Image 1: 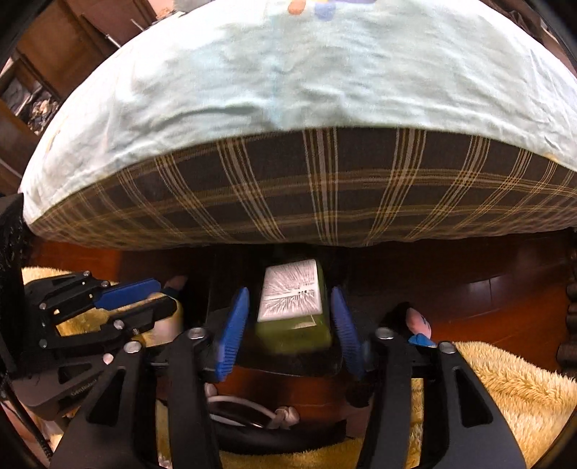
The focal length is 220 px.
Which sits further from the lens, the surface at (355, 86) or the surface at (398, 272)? the surface at (398, 272)
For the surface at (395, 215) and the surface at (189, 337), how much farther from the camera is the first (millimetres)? 63 mm
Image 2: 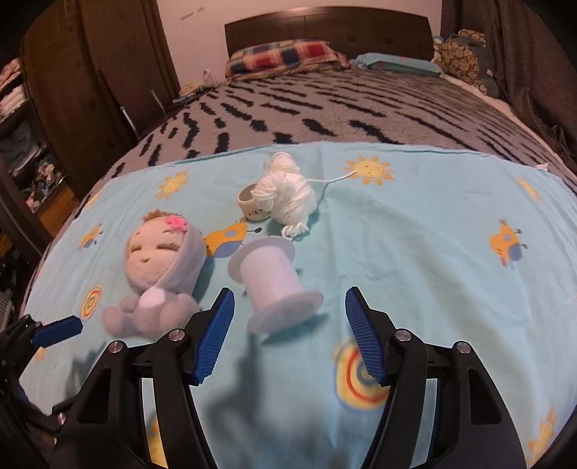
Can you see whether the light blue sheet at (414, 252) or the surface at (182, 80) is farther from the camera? the surface at (182, 80)
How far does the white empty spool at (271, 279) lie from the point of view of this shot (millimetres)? 120 mm
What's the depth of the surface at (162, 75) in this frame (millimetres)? 1226 mm
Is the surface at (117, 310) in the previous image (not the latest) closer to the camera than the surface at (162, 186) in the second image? yes
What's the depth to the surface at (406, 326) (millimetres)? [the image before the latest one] 366 mm
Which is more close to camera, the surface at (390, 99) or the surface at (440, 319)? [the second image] the surface at (440, 319)
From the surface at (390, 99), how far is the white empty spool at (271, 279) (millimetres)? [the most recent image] 584 mm
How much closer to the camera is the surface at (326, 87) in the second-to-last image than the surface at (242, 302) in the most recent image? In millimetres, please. 90 mm
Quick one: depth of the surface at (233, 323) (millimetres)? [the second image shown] 150 mm
